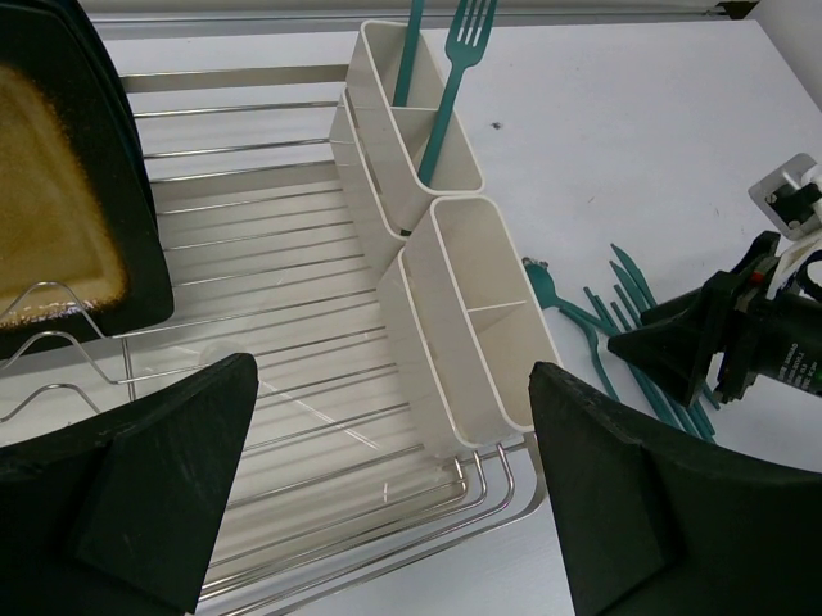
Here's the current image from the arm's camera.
The Euclidean distance from the gripper fingertips to the rack at (341, 501) is 0.239 meters.
Distance from the fingertips to the fork at (469, 32): 0.225 meters.
The separation between the fingertips and the teal spoon at (403, 84) measures 0.245 meters.
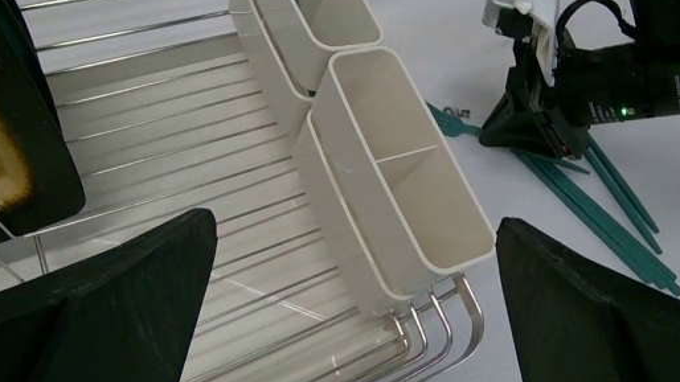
The Euclidean distance from the gripper fingertips to the rack at (172, 130) is 0.305 meters.
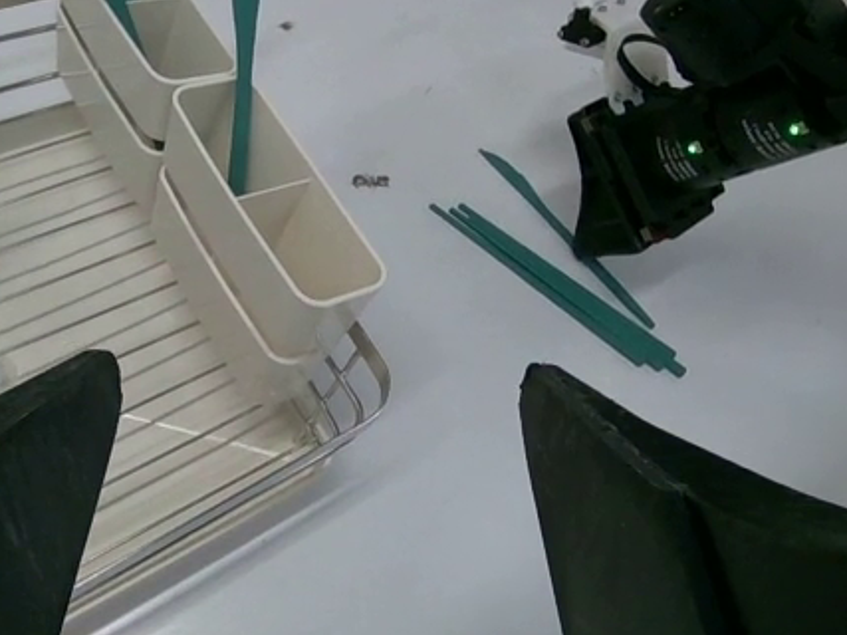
The Euclidean distance from the gripper fingertips to the dish rack at (26, 217) is 0.388 meters.
